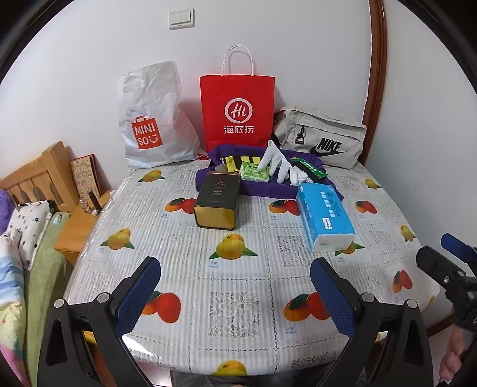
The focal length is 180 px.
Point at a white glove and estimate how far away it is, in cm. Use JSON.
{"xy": [272, 156], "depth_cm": 45.1}
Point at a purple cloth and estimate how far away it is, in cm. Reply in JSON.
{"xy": [252, 188], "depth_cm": 44.0}
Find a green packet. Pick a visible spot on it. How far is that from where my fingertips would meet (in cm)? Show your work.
Where the fingertips would meet: at (235, 254), depth ~ 13.1 cm
Green packet: at (249, 172), depth ~ 46.1 cm
Forward = object depth - fingertip depth = 46.1 - 13.1 = 33.0 cm
Right of the fingertips ~ 3.5 cm
Down from the fingertips ~ -12.2 cm
Total distance = sqrt(forward**2 + right**2 + down**2) = sqrt(33.0**2 + 3.5**2 + (-12.2)**2) = 35.4 cm
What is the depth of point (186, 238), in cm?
35.5
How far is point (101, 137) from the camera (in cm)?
60.3
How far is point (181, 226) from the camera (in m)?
0.378
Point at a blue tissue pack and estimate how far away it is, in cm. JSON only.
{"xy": [330, 231], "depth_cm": 29.6}
